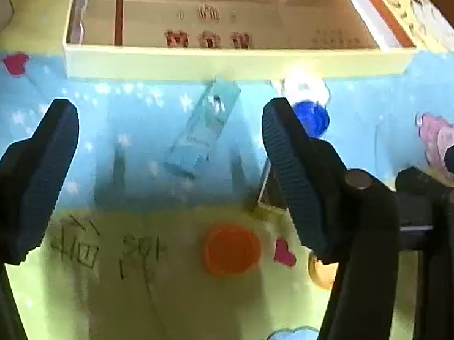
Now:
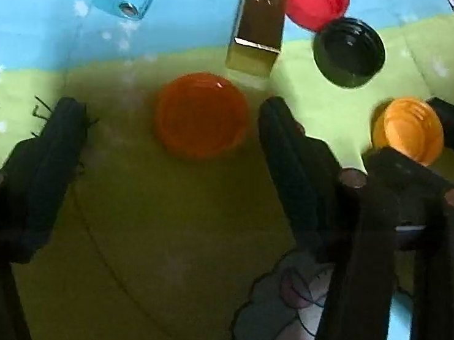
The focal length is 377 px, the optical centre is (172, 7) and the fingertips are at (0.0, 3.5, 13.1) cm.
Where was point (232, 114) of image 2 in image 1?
[252, 250]
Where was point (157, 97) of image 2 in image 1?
[205, 236]
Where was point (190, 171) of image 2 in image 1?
[222, 284]
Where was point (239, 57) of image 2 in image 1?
[260, 210]
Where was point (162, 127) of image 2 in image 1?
[207, 255]
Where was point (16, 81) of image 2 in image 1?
[111, 219]
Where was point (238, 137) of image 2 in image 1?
[254, 264]
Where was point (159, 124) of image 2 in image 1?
[206, 253]
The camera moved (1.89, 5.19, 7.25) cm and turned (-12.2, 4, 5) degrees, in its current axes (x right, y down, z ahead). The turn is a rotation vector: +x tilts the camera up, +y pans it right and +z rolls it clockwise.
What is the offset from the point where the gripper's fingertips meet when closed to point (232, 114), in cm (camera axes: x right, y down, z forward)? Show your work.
Match in image 1: (252, 250)
Lens distortion: too large to triangulate
Estimated depth ≈ 12.2 cm
Right of the camera = (x - centre x) × depth / focal length = (232 - 172) × 12.2 / 377 = 1.9 cm
Down from the camera = (y - centre y) × depth / focal length = (114 - 7) × 12.2 / 377 = 3.5 cm
Offset = (right, down, depth) - fingertips = (1.9, 3.5, 12.2) - (0.0, 3.5, 13.1) = (1.9, 0.0, -0.9) cm
Would the fingertips close on that exact spot? maybe
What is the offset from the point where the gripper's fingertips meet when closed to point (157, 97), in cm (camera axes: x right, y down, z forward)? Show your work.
Match in image 1: (205, 236)
Lens distortion: too large to triangulate
Estimated depth ≈ 13.2 cm
Right of the camera = (x - centre x) × depth / focal length = (157 - 172) × 13.2 / 377 = -0.5 cm
Down from the camera = (y - centre y) × depth / focal length = (97 - 7) × 13.2 / 377 = 3.2 cm
Offset = (right, down, depth) - fingertips = (-0.5, 3.2, 13.2) - (0.0, 3.5, 13.1) = (-0.5, -0.3, 0.1) cm
Would the fingertips close on that exact spot? yes
